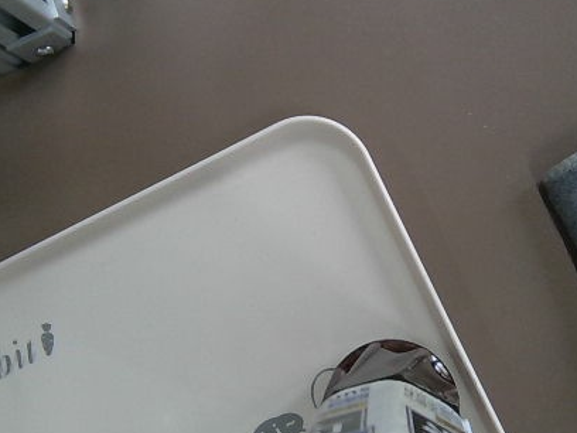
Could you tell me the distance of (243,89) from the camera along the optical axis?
34.1 cm

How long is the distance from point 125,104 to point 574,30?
22.9cm

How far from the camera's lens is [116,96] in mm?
350

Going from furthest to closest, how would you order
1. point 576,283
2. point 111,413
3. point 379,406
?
point 111,413
point 576,283
point 379,406

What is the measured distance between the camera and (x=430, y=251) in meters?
0.325

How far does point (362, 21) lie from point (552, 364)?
0.196 meters

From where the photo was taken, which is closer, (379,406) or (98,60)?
(379,406)

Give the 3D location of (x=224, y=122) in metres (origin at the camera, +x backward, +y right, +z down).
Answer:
(-0.342, -0.033, -0.048)

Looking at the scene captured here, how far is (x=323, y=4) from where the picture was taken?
1.111ft

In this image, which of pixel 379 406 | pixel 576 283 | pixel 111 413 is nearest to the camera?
pixel 379 406

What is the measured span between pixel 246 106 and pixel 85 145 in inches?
3.44

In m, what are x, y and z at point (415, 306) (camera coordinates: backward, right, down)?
(-0.323, 0.063, 0.045)

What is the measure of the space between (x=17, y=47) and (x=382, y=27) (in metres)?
0.180

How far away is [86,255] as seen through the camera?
0.347m

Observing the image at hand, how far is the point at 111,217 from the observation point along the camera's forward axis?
0.345 metres

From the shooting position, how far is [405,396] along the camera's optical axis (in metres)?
0.232

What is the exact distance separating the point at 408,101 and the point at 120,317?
0.606ft

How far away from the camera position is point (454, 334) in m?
0.316

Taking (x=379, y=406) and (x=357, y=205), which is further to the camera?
(x=357, y=205)

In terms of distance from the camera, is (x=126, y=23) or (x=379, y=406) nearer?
(x=379, y=406)

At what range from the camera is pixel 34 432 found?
0.345 m

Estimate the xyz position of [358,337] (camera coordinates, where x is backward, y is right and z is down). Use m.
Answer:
(-0.326, 0.035, 0.061)

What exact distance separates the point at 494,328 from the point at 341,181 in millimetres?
106
